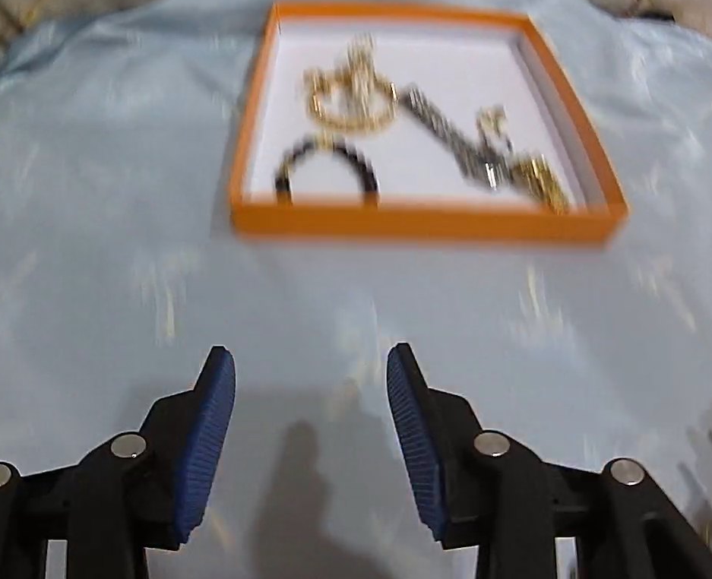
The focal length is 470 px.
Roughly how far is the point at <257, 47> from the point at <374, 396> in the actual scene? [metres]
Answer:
It's about 0.281 m.
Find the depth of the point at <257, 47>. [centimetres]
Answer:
Roughly 32.1 cm.
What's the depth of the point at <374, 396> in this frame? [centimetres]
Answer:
The camera is 18.0 cm from the point at <374, 396>.
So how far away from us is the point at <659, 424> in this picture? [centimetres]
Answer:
I'd estimate 17.2 cm.
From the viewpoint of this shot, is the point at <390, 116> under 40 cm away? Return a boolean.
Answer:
True
